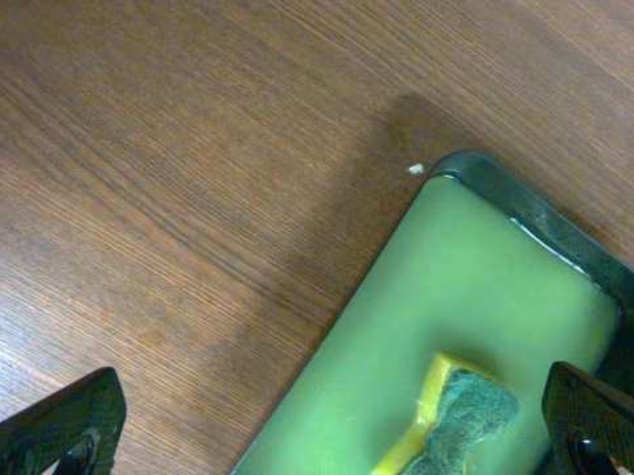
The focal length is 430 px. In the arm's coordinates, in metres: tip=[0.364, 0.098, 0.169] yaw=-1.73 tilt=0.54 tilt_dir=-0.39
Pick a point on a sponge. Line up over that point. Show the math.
Sponge: pixel (469, 408)
Going straight down, the gripper lands at: (296, 310)
Offset right in the image ~ 0.103 m
Offset up in the image ~ -0.055 m
Image right, in the arm's axes = (cos(yaw), sin(yaw)) = (cos(-1.73), sin(-1.73)) = (-0.159, -0.987)
Image up, in the arm's axes = (-sin(yaw), cos(yaw)) = (0.987, -0.159)
Move = offset right * image right + offset up * image up = 0.103 * (-0.159, -0.987) + (-0.055) * (0.987, -0.159) = (-0.071, -0.093) m
Target = tip + move = (0.364, 0.098) + (-0.071, -0.093) = (0.293, 0.005) m
Distance to move = sqrt((-0.071)**2 + (-0.093)**2) = 0.117 m
Lined up to begin with (within 0.02 m)? 0.117 >= 0.02, so no
